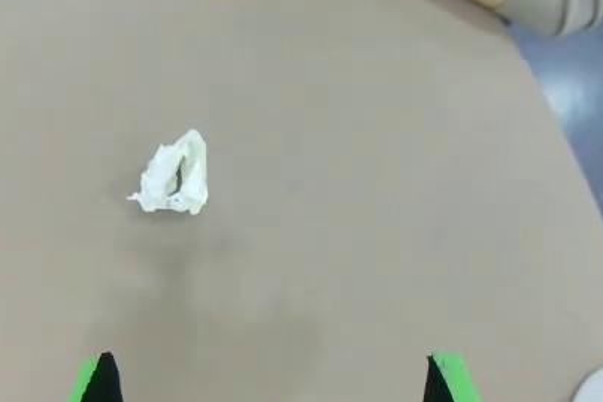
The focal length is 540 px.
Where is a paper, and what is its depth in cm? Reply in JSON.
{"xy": [176, 174], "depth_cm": 38.2}
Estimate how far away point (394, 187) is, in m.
0.439
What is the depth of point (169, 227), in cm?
39.8
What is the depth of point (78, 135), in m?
0.392
